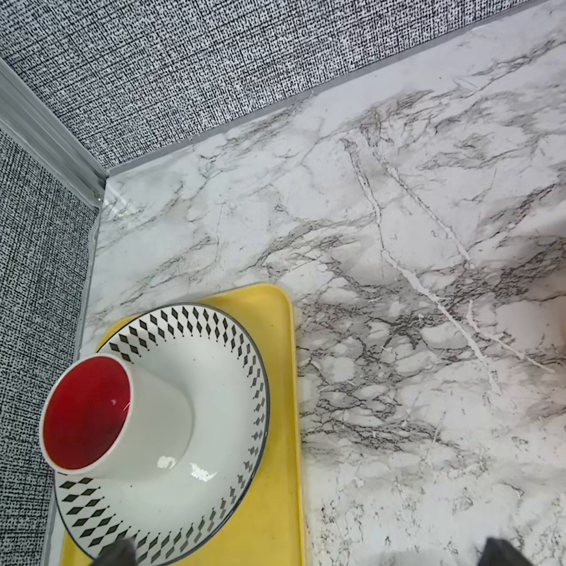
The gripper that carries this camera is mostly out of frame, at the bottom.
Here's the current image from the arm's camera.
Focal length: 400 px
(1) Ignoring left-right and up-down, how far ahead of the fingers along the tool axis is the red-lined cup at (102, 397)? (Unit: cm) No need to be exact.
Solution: Approx. 20 centimetres
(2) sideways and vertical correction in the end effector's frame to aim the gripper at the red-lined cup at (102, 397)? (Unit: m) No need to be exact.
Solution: Left by 0.16 metres; down by 0.10 metres
